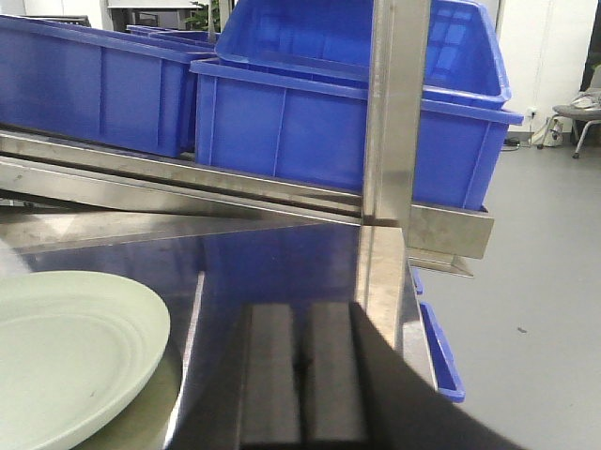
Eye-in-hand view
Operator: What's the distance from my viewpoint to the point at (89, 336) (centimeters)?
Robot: 36.4 centimeters.
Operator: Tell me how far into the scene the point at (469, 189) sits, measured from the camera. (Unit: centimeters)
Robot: 66.3 centimeters.
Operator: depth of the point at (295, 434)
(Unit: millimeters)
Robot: 76 millimeters.
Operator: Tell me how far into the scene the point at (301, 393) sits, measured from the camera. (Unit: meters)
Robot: 0.085 meters.
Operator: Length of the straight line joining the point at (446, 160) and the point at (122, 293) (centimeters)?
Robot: 46.6 centimeters.
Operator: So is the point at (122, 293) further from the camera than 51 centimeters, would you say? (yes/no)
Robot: No.
